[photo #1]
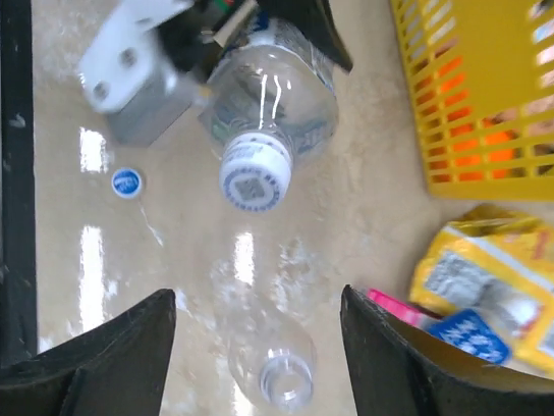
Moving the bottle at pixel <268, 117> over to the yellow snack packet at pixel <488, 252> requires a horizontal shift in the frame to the right.
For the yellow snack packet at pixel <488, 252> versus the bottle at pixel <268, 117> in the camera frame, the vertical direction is down.
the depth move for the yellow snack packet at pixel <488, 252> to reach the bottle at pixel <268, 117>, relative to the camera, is closer
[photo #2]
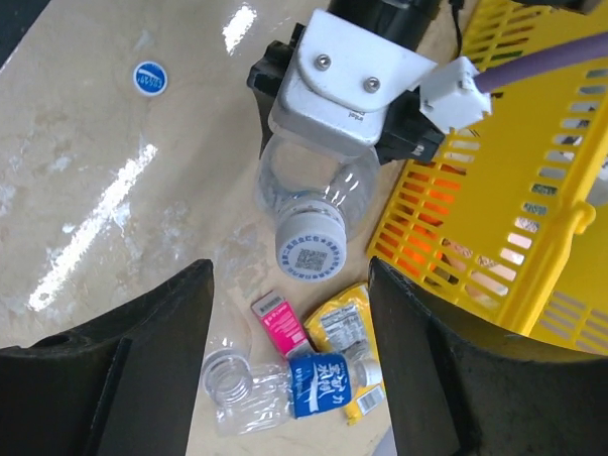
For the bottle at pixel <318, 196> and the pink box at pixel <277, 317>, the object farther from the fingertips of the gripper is the pink box.
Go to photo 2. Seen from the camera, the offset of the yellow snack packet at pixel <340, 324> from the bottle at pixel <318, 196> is 0.049 m to the right, 0.144 m down and 0.332 m forward.
